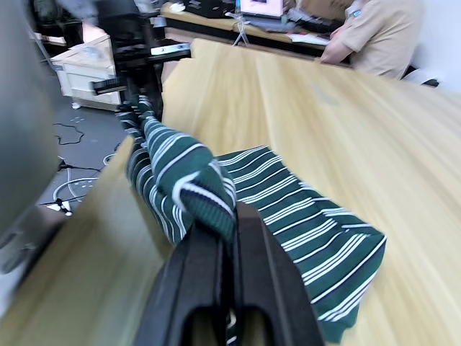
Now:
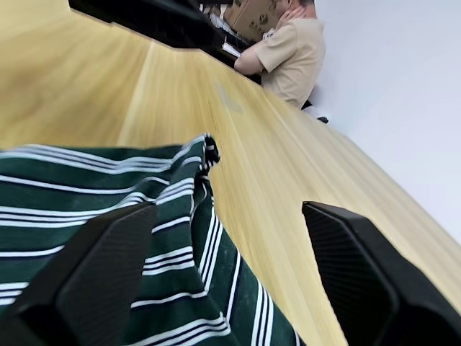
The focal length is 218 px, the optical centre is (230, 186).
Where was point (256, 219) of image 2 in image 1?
[365, 182]
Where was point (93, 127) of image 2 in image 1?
[257, 141]
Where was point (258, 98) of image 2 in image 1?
[351, 85]
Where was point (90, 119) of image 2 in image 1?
[254, 137]
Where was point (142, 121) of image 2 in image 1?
[276, 131]
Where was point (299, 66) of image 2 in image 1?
[391, 35]
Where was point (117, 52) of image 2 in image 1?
[246, 89]
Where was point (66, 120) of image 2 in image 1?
[246, 141]
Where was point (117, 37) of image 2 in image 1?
[240, 77]
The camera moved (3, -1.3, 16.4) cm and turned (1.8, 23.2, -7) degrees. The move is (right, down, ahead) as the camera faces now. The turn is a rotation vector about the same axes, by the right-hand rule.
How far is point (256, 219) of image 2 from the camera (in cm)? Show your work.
Match in image 1: (365, 182)
Lens distortion: small
With the camera's turn undone = (365, 182) rotated by (-1.8, -23.2, 7) degrees = (262, 198)
Shift in y = 198 - 219 = -21 px
Pixels from centre = 198 - 186 = 12 px
Depth = (focal length * move down - pixels from centre * move ahead) / shift = (218 * (-1.3) - 12 * 16.4) / (-21) = (-283.4 - 196.8) / (-21) = -480.2 / (-21) = 22.9 cm
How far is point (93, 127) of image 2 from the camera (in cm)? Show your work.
Match in image 1: (257, 141)
Lens distortion: small
With the camera's turn undone = (257, 141) rotated by (-1.8, -23.2, 7) degrees = (172, 145)
Shift in x = 172 - 93 = 79 px
Pixels from centre = 172 - 230 = -58 px
Depth = (focal length * move right - pixels from centre * move ahead) / shift = (218 * 3 - (-58) * 16.4) / 79 = (654 - (-951.2)) / 79 = 1605.2 / 79 = 20.3 cm
